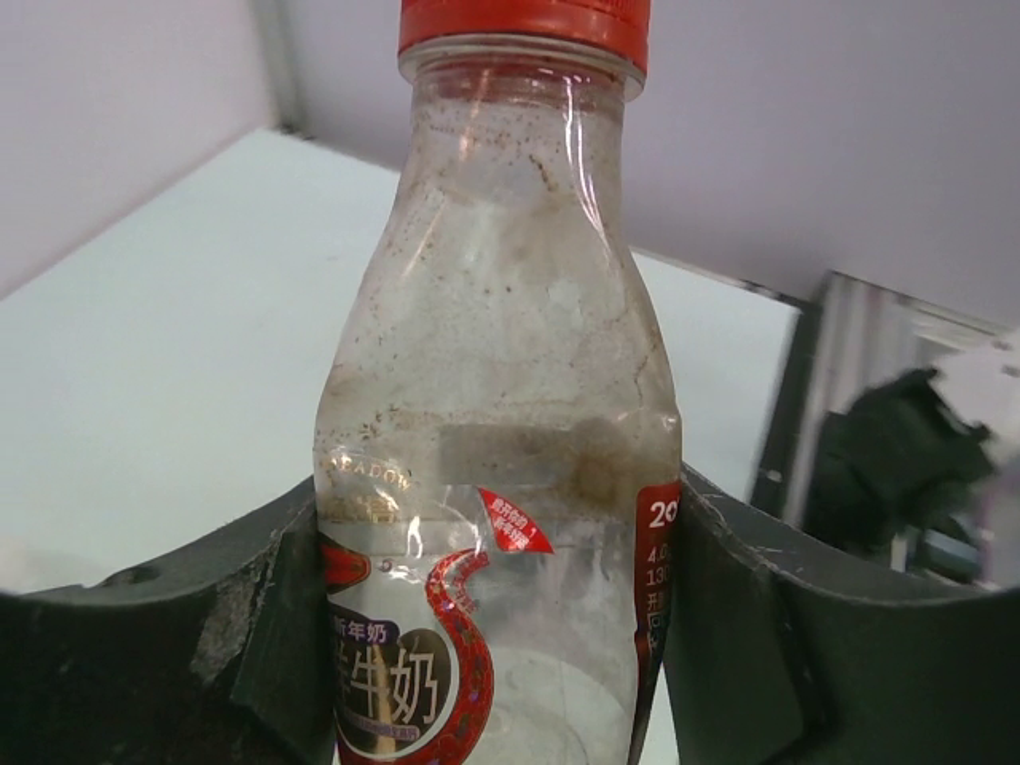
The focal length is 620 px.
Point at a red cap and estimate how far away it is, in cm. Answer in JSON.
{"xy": [611, 24], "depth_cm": 10.0}
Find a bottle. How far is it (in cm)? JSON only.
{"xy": [498, 426], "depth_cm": 9.9}
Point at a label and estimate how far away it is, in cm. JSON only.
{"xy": [657, 501], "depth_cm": 10.9}
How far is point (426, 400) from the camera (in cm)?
10.0
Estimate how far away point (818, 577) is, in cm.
7.3
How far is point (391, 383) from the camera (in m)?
0.102
